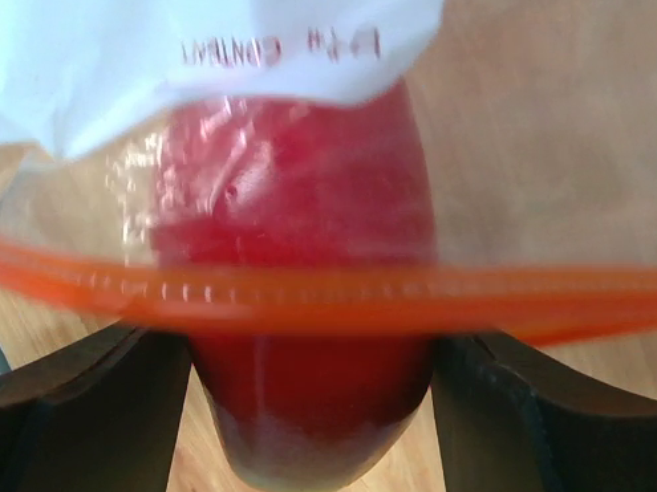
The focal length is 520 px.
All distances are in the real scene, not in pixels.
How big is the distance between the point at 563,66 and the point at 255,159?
155 millimetres

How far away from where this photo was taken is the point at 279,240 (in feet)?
0.31

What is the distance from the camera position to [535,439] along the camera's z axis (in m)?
0.07

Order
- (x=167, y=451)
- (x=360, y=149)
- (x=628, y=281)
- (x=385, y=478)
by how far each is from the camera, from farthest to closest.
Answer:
(x=385, y=478)
(x=628, y=281)
(x=167, y=451)
(x=360, y=149)

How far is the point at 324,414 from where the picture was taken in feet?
0.36

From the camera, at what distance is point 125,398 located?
9.6 cm

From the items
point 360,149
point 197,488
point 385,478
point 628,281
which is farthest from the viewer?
point 197,488

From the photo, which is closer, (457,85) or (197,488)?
(457,85)

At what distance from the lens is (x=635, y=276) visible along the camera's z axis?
0.20m

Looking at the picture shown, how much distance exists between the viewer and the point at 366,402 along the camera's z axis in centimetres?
11.1

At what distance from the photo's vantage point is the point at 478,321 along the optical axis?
10.9cm

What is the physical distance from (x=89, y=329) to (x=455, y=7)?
0.23 m

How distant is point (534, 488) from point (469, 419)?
3.1cm

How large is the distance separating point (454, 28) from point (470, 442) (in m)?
0.16

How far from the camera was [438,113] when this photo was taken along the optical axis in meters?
0.21

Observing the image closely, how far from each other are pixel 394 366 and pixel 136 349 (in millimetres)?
52

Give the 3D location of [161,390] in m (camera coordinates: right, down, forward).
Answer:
(-0.037, 0.032, 0.116)

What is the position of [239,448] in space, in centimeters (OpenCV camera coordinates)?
(-2.1, 4.9, 12.5)

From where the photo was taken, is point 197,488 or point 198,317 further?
point 197,488

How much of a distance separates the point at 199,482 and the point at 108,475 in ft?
0.68

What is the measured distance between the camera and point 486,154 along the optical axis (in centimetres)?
20.7

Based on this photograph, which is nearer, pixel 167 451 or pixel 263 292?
pixel 263 292

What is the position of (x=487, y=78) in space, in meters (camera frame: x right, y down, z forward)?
(0.063, -0.066, 0.201)
